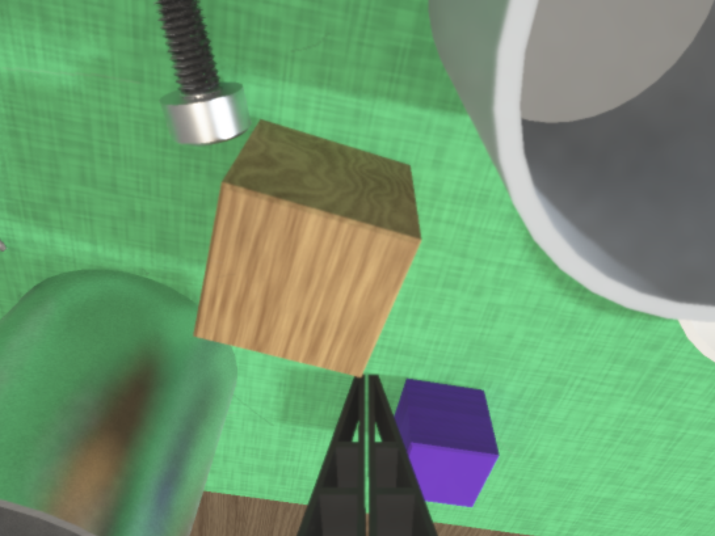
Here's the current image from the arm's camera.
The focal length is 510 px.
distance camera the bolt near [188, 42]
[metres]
Roughly 0.129 metres from the viewpoint.
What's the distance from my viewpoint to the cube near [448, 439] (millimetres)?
It's about 191 millimetres away.
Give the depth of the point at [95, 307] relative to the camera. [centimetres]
The camera is 17.1 centimetres from the point at [95, 307].
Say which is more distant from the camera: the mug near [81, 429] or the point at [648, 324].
Looks like the point at [648, 324].
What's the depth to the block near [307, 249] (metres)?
It's 0.124 metres away.
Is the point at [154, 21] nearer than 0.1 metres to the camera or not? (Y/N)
N
